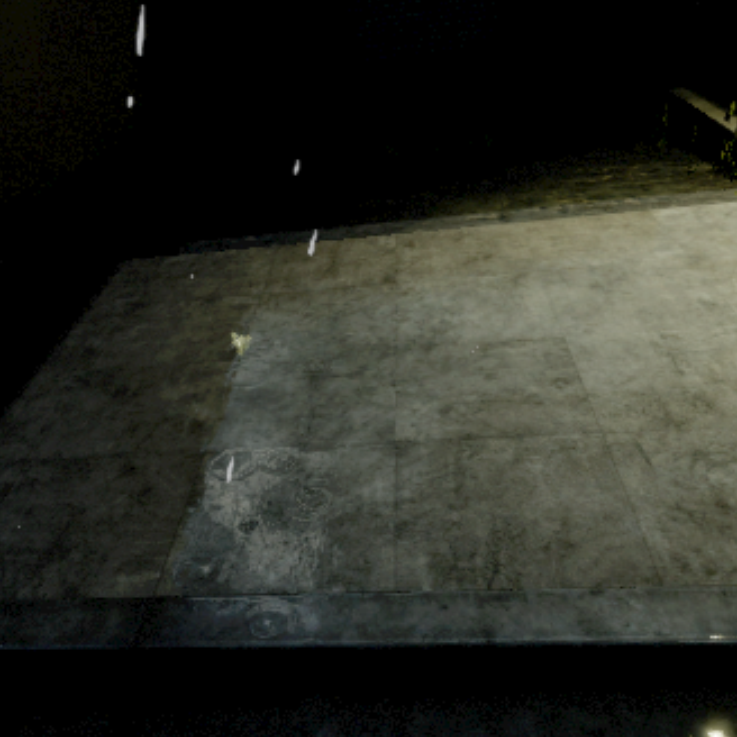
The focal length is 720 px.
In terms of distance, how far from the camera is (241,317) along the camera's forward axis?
21.0 ft

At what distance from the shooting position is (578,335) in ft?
18.2

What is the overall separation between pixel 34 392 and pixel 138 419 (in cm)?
113

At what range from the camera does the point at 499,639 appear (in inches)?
124

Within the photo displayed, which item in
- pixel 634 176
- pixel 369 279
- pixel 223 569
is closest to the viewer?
pixel 223 569

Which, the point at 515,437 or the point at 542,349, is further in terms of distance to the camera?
the point at 542,349

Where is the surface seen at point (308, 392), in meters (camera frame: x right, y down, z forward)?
(-0.45, 0.20, 5.20)

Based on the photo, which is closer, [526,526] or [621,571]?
[621,571]

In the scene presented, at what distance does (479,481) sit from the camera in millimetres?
4157

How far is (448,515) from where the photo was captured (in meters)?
3.93

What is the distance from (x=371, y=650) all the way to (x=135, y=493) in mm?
1932

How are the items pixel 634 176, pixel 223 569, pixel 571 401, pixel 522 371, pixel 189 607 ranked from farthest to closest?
pixel 634 176, pixel 522 371, pixel 571 401, pixel 223 569, pixel 189 607

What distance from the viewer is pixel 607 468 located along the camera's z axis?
4.17m

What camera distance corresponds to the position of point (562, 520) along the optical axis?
3828mm

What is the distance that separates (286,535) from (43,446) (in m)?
2.13

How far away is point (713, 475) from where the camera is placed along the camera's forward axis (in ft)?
13.3

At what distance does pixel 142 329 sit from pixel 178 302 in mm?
563

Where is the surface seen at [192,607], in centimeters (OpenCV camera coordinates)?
(-89, 121, 343)

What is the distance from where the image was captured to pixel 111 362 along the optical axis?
19.3 feet

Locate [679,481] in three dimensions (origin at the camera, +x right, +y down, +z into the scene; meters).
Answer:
(1.68, 0.65, 4.03)

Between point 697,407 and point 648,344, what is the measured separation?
83 cm

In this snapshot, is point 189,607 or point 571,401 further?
point 571,401

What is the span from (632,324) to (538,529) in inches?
95.0
